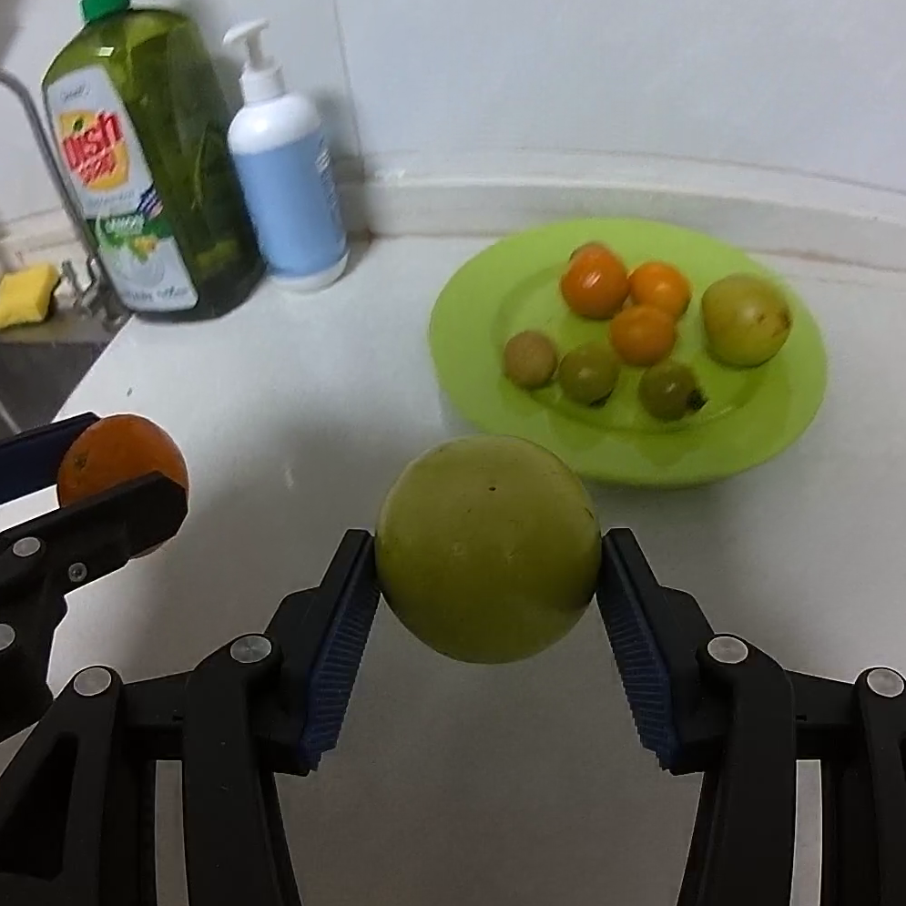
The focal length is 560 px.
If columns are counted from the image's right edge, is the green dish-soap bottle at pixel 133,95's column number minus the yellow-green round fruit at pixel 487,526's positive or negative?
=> positive
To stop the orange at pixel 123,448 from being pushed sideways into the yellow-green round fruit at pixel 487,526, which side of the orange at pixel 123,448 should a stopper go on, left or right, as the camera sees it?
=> right
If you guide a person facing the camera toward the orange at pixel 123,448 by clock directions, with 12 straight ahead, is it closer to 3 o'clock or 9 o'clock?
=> 3 o'clock
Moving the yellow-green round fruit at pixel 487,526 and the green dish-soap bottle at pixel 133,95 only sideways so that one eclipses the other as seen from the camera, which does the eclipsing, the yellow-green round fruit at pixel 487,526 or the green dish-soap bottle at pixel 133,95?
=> the yellow-green round fruit
